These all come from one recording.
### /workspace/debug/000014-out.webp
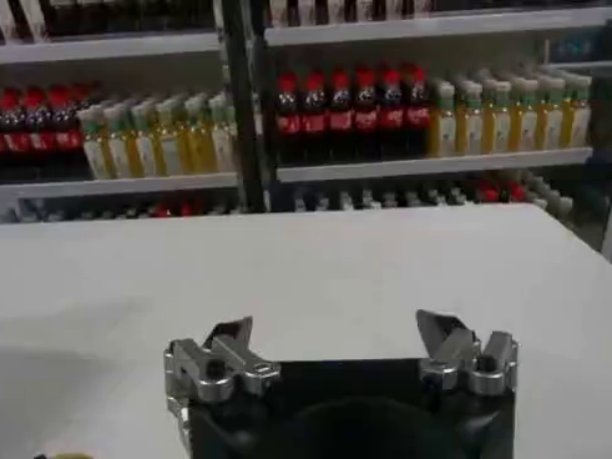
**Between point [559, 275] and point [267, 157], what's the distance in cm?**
80.3 centimeters

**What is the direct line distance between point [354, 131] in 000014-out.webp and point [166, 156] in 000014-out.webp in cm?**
53.3 centimeters

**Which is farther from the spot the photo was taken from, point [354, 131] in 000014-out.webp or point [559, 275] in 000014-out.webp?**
point [354, 131] in 000014-out.webp

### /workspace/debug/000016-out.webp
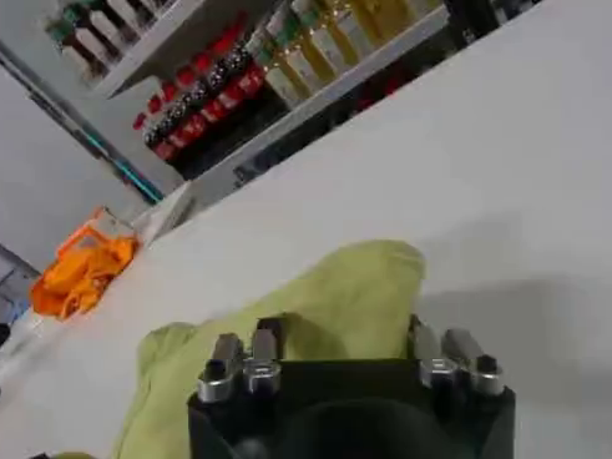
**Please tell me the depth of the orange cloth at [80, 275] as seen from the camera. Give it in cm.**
83.5 centimeters

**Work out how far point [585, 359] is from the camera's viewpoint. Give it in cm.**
15.6 centimeters

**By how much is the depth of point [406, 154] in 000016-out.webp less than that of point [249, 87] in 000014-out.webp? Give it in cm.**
63.6 centimeters

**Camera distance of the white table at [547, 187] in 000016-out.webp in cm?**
23.2 centimeters

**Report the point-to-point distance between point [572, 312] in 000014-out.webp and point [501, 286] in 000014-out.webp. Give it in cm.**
7.3 centimeters

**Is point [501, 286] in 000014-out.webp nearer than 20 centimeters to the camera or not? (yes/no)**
no

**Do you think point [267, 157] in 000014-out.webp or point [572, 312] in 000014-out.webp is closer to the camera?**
point [572, 312] in 000014-out.webp

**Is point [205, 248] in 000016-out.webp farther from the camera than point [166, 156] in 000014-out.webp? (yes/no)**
no

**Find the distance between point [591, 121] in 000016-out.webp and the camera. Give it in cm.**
24.6 centimeters

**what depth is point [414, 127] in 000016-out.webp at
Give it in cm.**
39.9 centimeters

